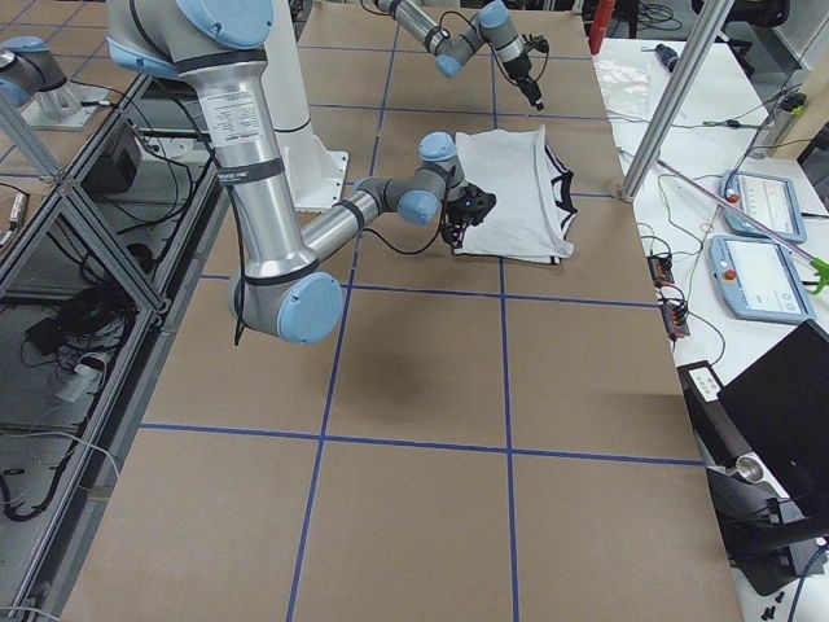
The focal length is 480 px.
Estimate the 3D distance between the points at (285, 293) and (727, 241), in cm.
137.3
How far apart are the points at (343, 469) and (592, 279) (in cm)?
79.4
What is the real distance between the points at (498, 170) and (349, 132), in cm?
52.5
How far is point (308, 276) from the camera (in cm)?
72.2
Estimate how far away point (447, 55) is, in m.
1.445
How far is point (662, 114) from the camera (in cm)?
121.0
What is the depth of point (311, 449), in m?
1.007
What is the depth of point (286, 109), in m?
1.224
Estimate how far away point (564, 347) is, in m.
1.151
